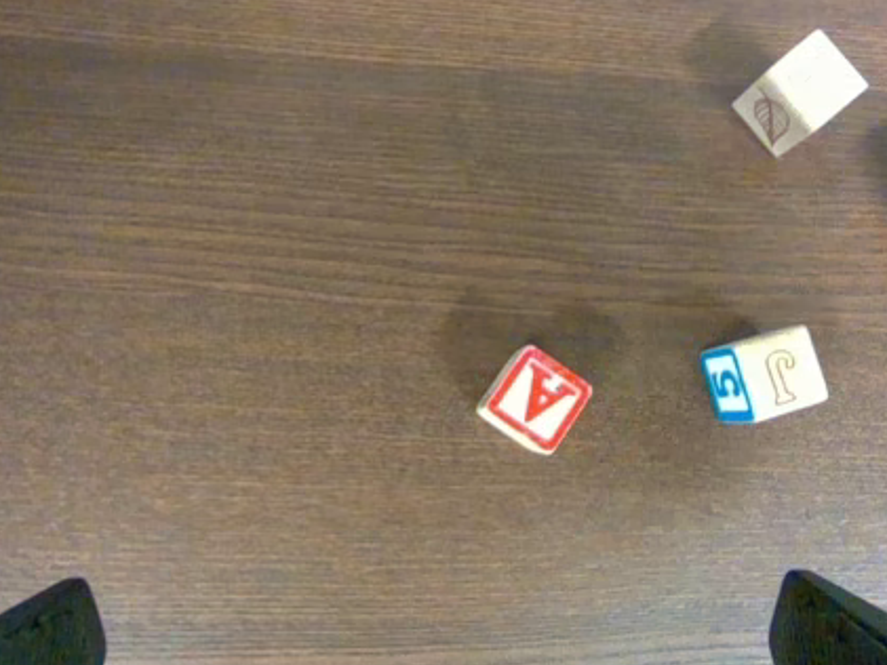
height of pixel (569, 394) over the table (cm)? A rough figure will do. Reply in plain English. Measured up from the table, pixel (569, 394) is at 3 centimeters.
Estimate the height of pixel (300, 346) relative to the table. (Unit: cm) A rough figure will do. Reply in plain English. Pixel (300, 346) is 0 centimeters above the table.
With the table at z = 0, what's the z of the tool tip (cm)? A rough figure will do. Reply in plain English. To bring its tips level with the table, the hand must descend 18 centimeters.
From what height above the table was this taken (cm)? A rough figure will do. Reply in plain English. The lens's height over the table is 28 centimeters.
